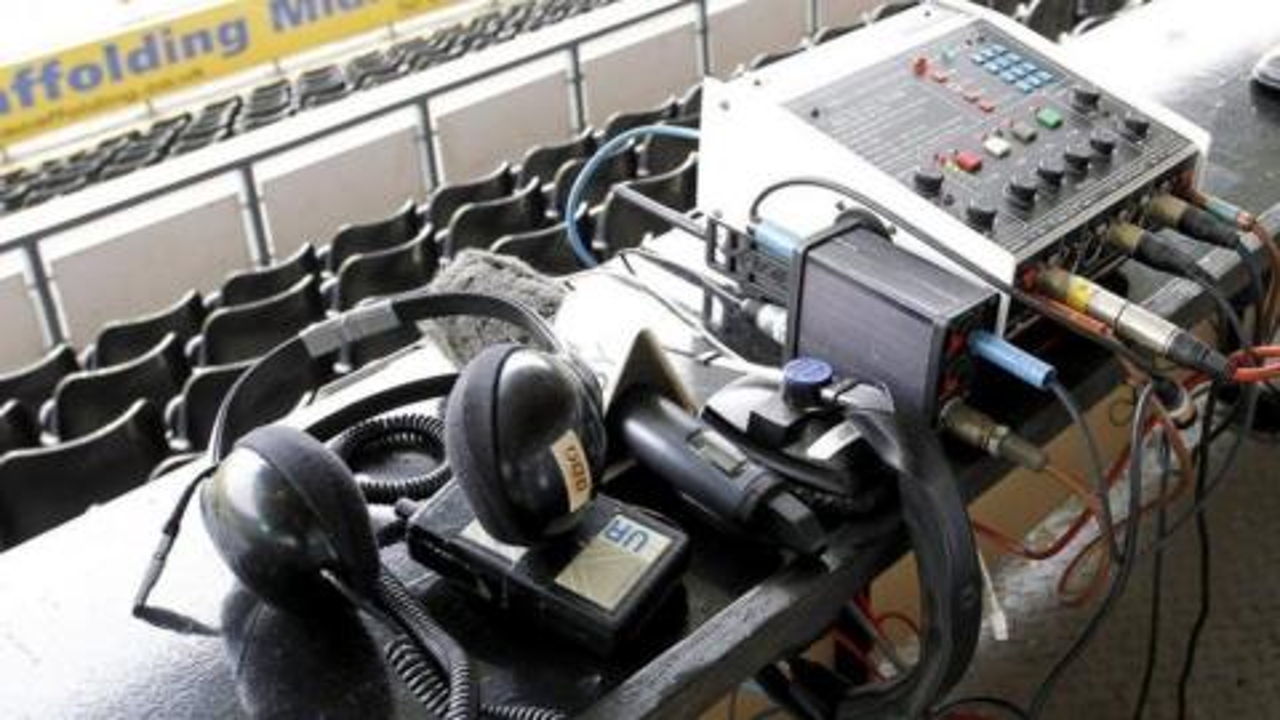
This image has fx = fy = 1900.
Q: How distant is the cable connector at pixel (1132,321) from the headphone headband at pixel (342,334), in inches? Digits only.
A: 17.3
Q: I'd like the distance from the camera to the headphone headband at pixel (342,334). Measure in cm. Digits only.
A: 106.4
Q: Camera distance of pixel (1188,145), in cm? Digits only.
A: 117.7
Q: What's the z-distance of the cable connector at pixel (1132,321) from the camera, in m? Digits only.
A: 1.055
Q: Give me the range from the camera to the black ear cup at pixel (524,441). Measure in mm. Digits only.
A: 896
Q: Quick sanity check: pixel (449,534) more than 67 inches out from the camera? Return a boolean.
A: False
